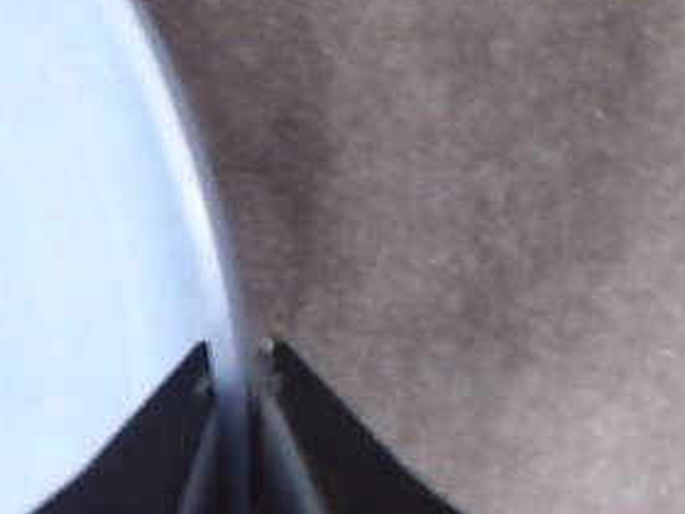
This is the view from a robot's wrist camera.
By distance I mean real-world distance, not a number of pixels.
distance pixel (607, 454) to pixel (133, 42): 12.7 centimeters
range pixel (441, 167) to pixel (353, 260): 2.6 centimeters
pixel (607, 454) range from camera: 20.7 centimeters
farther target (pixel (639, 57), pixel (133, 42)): pixel (639, 57)
